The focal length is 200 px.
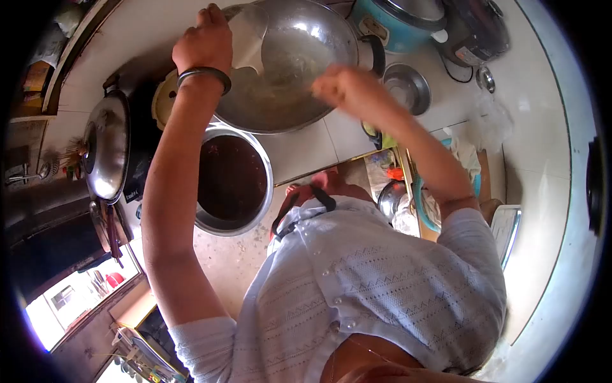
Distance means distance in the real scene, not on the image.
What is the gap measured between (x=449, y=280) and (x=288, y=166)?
0.491m

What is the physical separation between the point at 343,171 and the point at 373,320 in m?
1.333

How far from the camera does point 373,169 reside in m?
1.370

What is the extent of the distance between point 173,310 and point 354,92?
0.357 meters

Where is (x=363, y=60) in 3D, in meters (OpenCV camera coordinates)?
(0.115, -0.244, 0.306)

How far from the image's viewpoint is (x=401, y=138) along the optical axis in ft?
0.809

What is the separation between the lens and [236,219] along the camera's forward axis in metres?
0.543

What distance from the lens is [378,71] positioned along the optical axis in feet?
0.977

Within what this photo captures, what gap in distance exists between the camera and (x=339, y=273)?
0.678 feet

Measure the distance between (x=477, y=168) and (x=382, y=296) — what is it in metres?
0.584

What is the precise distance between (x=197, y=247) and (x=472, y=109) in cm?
226.4

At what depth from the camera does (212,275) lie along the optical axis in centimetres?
162.3

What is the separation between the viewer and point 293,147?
55.9 centimetres

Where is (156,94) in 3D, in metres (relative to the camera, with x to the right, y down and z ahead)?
(-0.473, -0.298, 0.445)

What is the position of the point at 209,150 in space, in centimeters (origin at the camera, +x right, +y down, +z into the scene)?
(-27.5, -10.7, 52.1)

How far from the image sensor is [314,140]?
547 mm

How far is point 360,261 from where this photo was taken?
0.673ft
